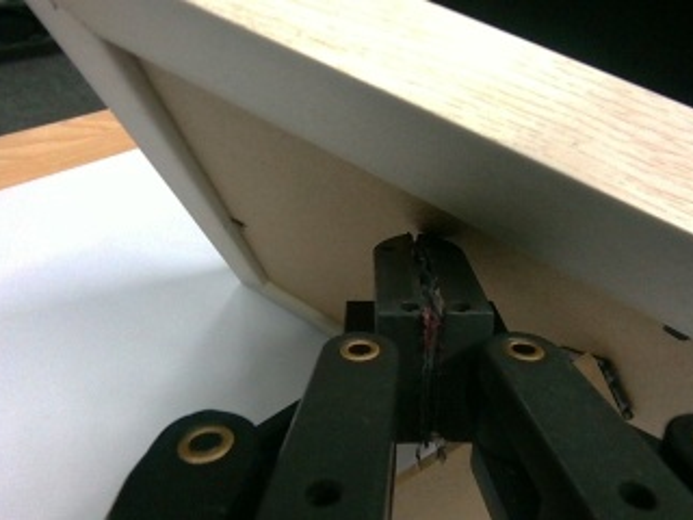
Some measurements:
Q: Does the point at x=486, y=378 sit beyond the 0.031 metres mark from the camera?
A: Yes
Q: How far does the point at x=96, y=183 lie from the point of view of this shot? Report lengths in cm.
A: 31.0
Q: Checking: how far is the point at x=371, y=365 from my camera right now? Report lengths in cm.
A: 6.9
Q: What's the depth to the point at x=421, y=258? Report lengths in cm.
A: 10.0
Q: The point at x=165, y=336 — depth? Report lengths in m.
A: 0.245
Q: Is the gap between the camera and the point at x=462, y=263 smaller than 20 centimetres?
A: Yes
